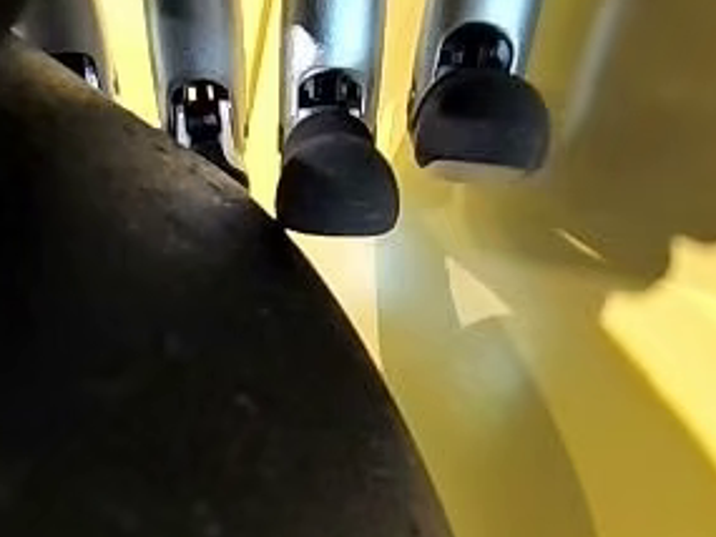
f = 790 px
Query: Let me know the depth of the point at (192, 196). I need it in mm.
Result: 78 mm
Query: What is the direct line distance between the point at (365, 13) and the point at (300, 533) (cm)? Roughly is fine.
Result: 9 cm
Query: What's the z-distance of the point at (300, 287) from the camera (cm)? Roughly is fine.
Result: 8 cm
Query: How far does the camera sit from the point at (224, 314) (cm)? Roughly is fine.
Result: 7 cm
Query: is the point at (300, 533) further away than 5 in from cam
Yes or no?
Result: No
